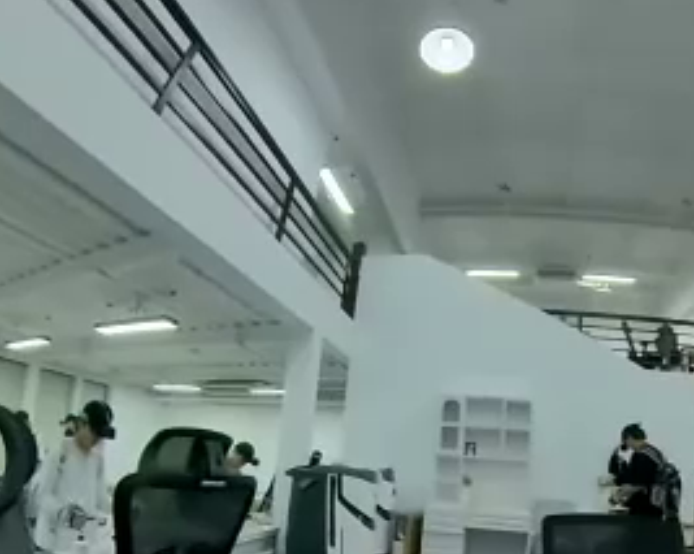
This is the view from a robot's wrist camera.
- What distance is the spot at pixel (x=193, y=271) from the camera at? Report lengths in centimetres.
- 361.2 centimetres
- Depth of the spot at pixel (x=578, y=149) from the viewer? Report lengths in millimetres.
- 5300 millimetres
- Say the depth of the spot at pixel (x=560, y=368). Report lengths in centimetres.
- 361.9 centimetres
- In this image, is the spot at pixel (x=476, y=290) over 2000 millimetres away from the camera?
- Yes
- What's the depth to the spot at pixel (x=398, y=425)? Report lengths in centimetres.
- 383.7 centimetres
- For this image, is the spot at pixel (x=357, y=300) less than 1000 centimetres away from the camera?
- Yes
